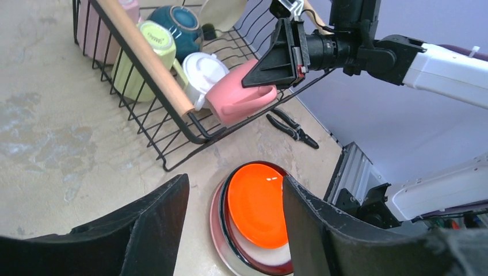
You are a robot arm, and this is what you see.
Prompt: To reach the red-orange plate at [255, 195], does the yellow-green mug at [158, 37] need to go left or right, judging by the image? Return JSON.
Response: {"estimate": "right"}

Prompt: Is the straight-line separation between the white mug at [204, 69] and the gripper's fingertips more than 0.6 metres? Return JSON.
Response: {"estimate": false}

Prompt: The yellow-green mug at [158, 37] won't move. To reach it, does the red-orange plate at [255, 195] go up or down in the image? Return JSON.
Response: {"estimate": "up"}

